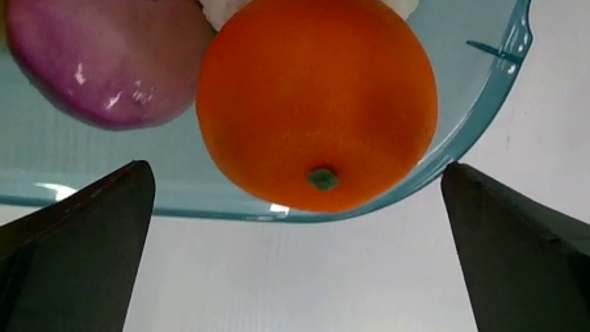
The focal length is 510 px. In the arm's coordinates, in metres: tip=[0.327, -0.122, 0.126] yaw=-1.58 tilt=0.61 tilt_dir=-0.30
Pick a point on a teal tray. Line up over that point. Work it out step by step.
Teal tray: at (0, 147)
Going straight down, the gripper lands at: (301, 178)
Error right in the picture: about -0.125 m
Error up in the picture: about -0.026 m, ignoring height (the point only appears above the landing spot because of the viewpoint)
Picture right, in the arm's axes = (cos(yaw), sin(yaw)) = (cos(-1.58), sin(-1.58)) = (-0.009, -1.000)
Picture up, in the arm's axes = (-sin(yaw), cos(yaw)) = (1.000, -0.009)
Move = error right * picture right + error up * picture up = -0.125 * (-0.009, -1.000) + (-0.026) * (1.000, -0.009) = (-0.025, 0.125) m
Goal = tip + move = (0.327, -0.122) + (-0.025, 0.125) = (0.302, 0.003) m
Length of the move = sqrt((-0.025)^2 + 0.125^2) = 0.127 m
Lined up before the move (within 0.02 m)? 0.127 >= 0.02, so no
